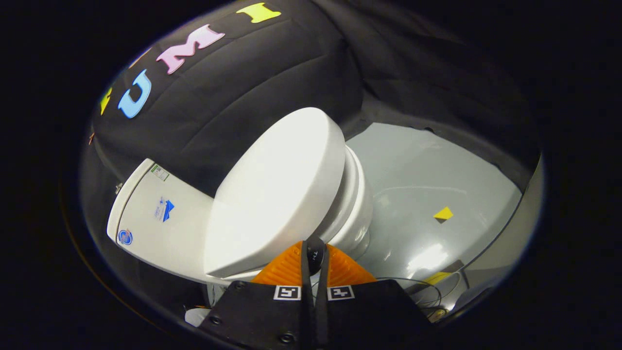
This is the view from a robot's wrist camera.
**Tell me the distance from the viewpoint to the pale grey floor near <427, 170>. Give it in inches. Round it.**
approx. 18in

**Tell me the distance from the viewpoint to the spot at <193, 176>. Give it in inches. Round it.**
approx. 27in

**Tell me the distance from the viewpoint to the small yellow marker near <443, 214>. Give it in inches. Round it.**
approx. 14in

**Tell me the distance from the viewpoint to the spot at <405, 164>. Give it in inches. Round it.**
approx. 21in

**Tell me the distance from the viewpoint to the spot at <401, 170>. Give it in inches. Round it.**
approx. 21in

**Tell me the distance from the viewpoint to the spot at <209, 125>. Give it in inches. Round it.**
approx. 22in

